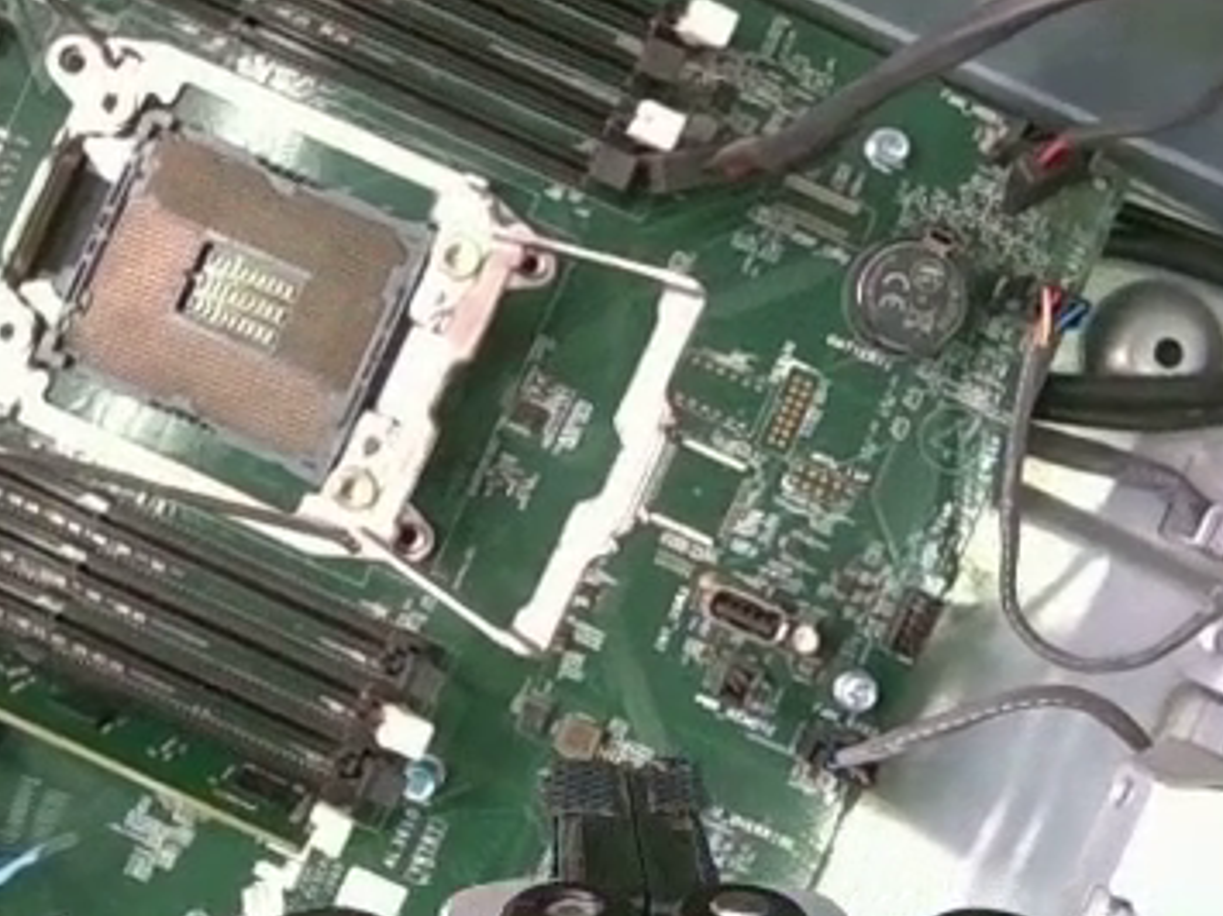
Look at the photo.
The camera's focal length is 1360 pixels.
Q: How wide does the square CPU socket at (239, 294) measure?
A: Approximately 0.06 m.
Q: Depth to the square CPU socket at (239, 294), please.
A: Approximately 0.25 m.
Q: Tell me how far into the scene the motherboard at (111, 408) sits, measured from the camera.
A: Approximately 0.25 m.
